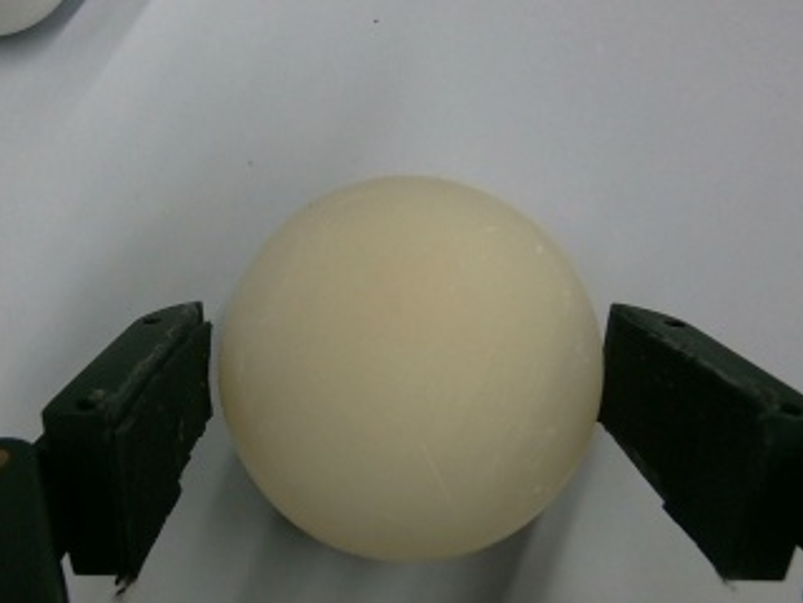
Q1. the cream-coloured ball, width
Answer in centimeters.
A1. 5.4 centimeters

